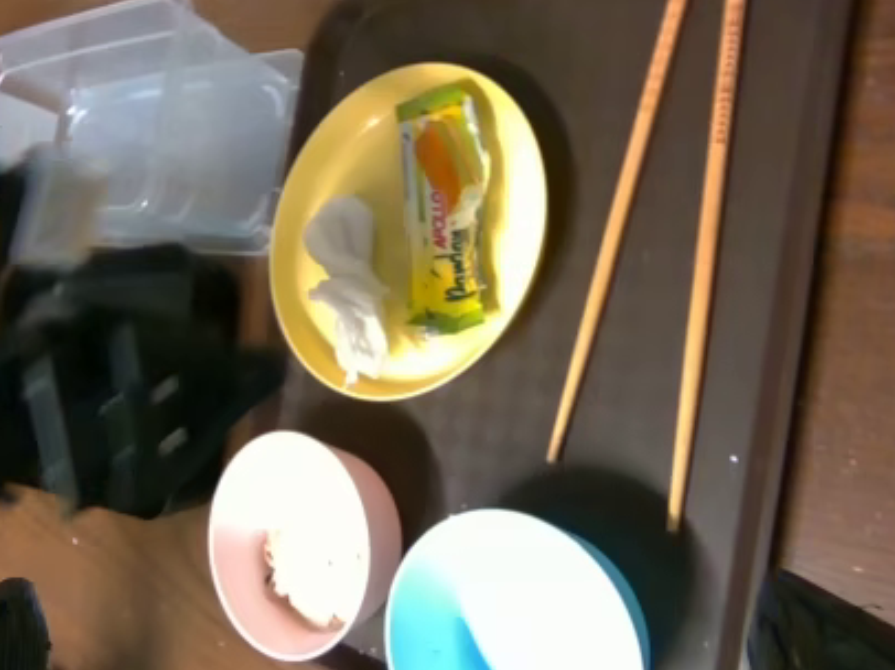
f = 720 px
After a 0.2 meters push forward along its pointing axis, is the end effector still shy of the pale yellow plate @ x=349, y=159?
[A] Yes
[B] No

[A] Yes

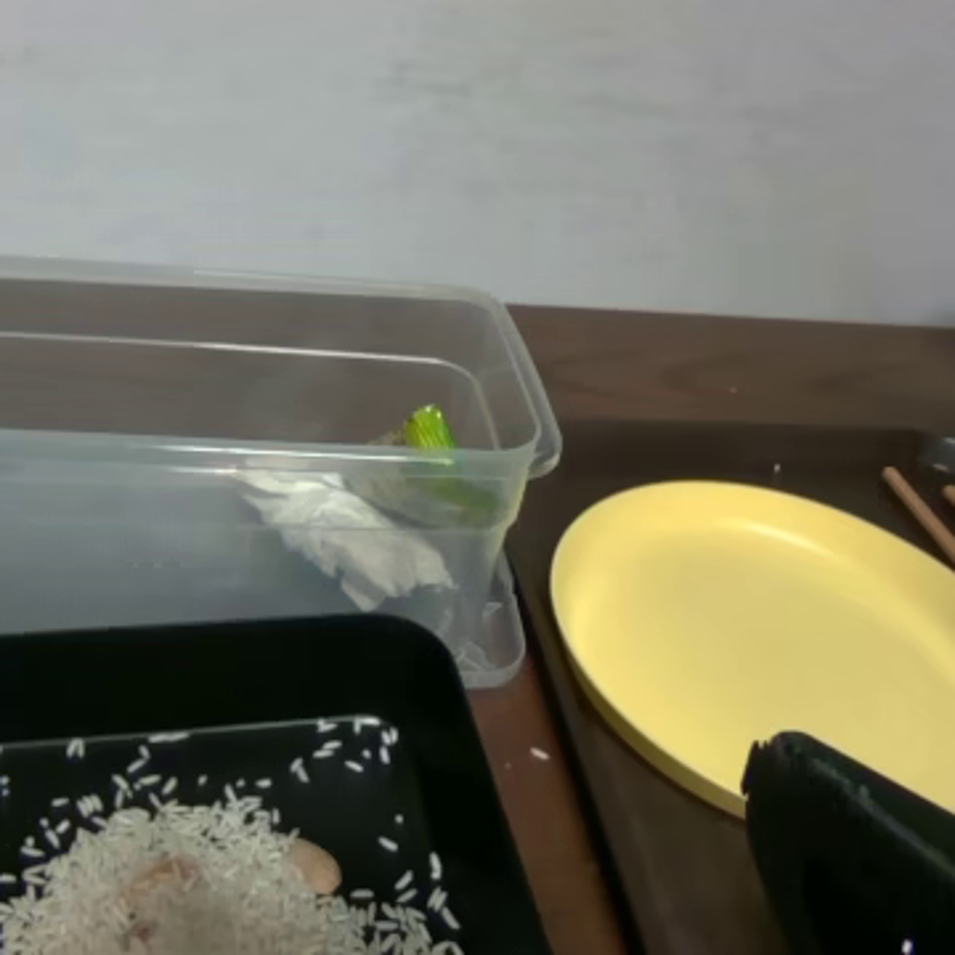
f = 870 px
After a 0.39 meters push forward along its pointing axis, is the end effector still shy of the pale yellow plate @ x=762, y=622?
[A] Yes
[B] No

[B] No

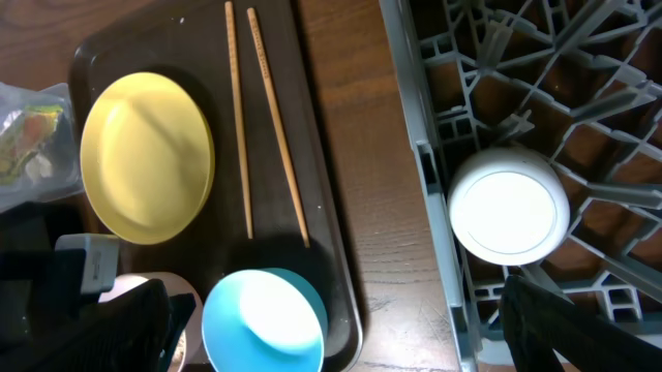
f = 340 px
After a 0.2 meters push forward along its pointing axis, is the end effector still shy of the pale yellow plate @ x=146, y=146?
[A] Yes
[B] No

[A] Yes

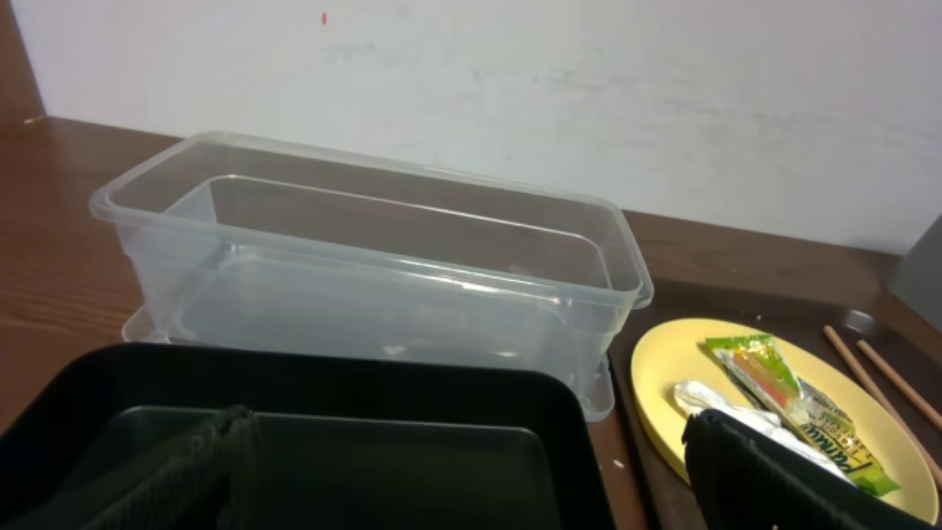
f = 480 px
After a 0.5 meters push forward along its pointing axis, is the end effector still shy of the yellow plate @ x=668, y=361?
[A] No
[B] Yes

[A] No

